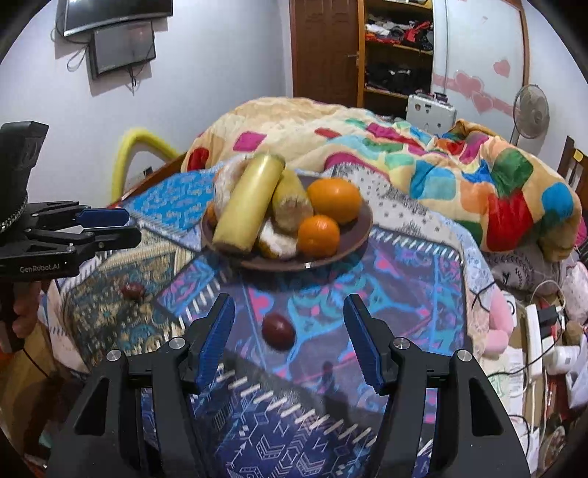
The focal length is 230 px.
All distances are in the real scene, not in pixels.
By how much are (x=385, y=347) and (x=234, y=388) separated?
0.110 m

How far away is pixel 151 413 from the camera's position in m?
0.106

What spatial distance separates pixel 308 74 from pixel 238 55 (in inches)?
38.97

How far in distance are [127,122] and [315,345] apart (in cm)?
141.1

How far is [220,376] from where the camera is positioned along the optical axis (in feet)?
0.444

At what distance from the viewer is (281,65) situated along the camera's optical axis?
206.9 cm

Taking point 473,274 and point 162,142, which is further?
point 162,142

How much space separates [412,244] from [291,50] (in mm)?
2832

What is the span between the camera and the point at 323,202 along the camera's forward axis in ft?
0.720

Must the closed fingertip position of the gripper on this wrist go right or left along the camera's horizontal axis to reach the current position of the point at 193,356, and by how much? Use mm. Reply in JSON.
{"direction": "left", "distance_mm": 35}

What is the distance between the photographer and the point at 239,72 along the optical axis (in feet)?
5.121

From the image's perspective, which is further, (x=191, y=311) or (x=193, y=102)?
(x=193, y=102)

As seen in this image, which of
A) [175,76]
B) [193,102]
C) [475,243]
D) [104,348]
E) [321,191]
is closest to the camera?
[104,348]

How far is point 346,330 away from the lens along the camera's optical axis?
0.164 metres

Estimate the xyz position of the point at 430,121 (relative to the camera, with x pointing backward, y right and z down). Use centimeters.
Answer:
(-117.6, 98.8, -84.7)

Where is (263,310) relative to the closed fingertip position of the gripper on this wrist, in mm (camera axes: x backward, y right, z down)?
(-50, -20, 18)

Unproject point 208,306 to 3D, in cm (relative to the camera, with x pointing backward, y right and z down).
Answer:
(-18.4, -6.8, 5.4)

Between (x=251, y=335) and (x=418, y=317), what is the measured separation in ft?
0.457

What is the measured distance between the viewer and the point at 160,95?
1.024m

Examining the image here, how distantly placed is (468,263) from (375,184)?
9.89 inches

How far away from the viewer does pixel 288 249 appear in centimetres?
19.9

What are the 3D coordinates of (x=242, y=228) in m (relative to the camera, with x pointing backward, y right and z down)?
(-0.186, -0.037, -0.013)

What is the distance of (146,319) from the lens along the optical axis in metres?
0.169

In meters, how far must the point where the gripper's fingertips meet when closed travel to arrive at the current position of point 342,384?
0.070

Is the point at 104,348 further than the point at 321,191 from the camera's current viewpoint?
No

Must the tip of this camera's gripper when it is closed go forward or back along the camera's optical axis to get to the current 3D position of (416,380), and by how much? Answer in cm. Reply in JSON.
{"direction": "back", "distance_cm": 7.6}

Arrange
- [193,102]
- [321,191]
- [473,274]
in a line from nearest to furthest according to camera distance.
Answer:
[321,191] → [473,274] → [193,102]
